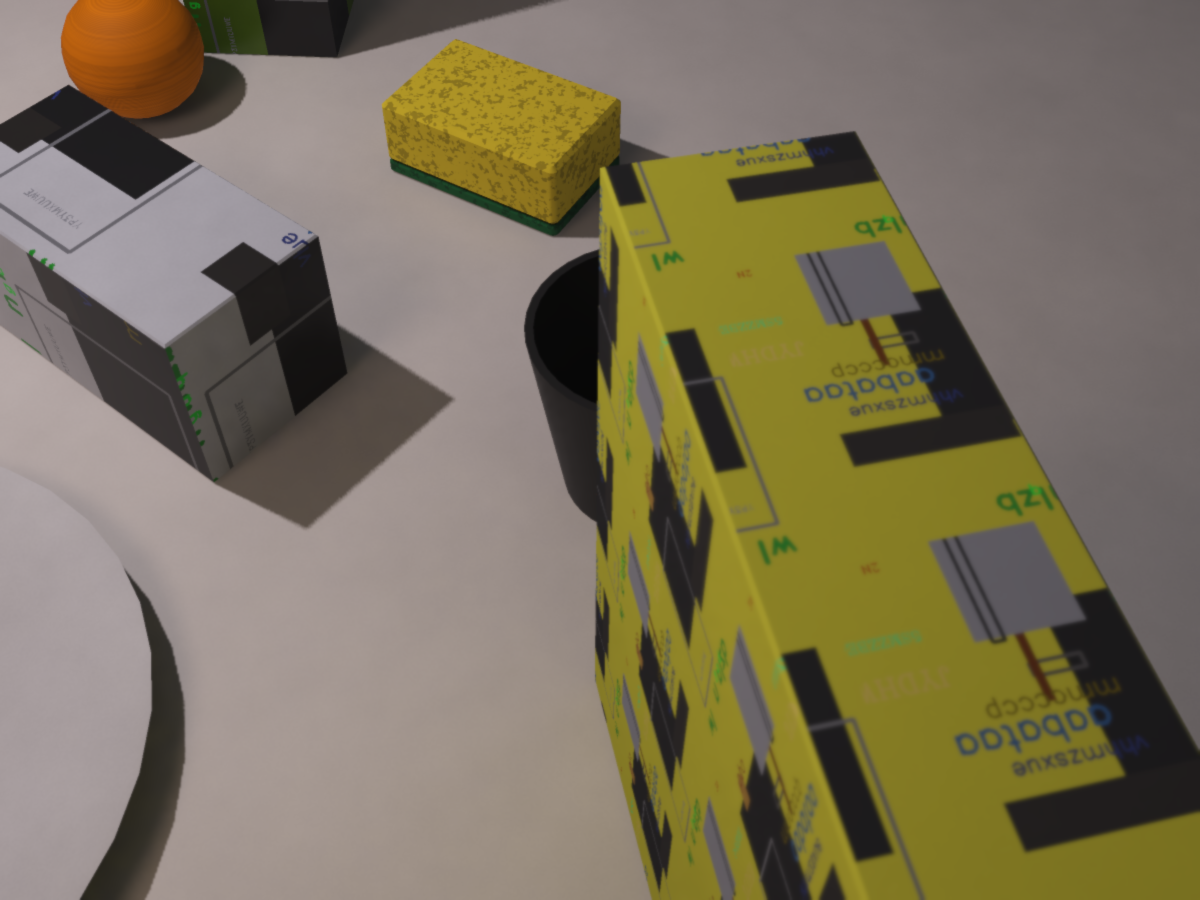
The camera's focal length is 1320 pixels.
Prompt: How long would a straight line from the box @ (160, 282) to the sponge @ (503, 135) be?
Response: 17.0 centimeters

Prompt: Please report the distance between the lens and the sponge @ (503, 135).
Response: 55.5 centimeters

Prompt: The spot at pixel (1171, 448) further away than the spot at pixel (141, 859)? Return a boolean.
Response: true

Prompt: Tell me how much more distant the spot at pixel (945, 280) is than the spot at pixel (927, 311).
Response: 31.3 centimeters

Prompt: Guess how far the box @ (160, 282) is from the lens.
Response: 44.7 centimeters

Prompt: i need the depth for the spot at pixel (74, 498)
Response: 48.2 centimeters

